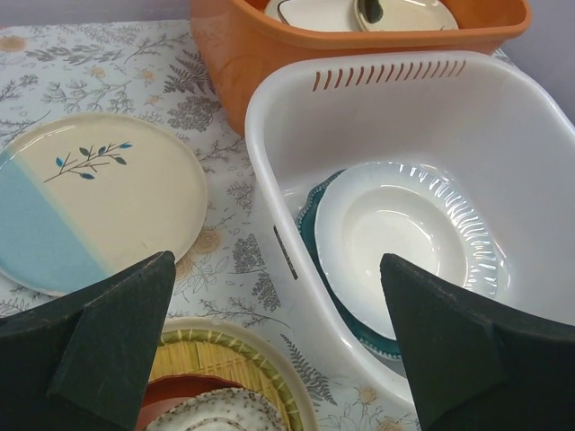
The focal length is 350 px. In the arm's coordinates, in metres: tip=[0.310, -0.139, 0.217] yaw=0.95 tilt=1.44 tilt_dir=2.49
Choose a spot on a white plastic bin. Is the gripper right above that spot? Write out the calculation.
White plastic bin: at (462, 114)
Where the gripper would land: (229, 344)
Error right in the image ~ 0.244 m
Error up in the image ~ 0.261 m
Image right, in the arm's axes = (cos(yaw), sin(yaw)) = (cos(0.95), sin(0.95)) = (0.582, 0.813)
Image up, in the arm's axes = (-sin(yaw), cos(yaw)) = (-0.813, 0.582)
Move = error right * image right + error up * image up = 0.244 * (0.582, 0.813) + 0.261 * (-0.813, 0.582) = (-0.070, 0.350) m
Goal = tip + move = (0.310, -0.139) + (-0.070, 0.350) = (0.240, 0.211) m
Length of the move = sqrt((-0.070)**2 + 0.350**2) = 0.357 m
Lined up (within 0.02 m)? 0.357 >= 0.02, so no
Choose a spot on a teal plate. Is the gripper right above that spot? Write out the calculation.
Teal plate: at (384, 347)
Where the gripper would land: (229, 344)
Error right in the image ~ 0.128 m
Error up in the image ~ 0.000 m
Image right, in the arm's axes = (cos(yaw), sin(yaw)) = (cos(0.95), sin(0.95)) = (0.582, 0.813)
Image up, in the arm's axes = (-sin(yaw), cos(yaw)) = (-0.813, 0.582)
Move = error right * image right + error up * image up = 0.128 * (0.582, 0.813) + 0.000 * (-0.813, 0.582) = (0.074, 0.104) m
Goal = tip + move = (0.310, -0.139) + (0.074, 0.104) = (0.384, -0.035) m
Length of the move = sqrt(0.074**2 + 0.104**2) = 0.128 m
Lined up (within 0.02 m)? 0.128 >= 0.02, so no
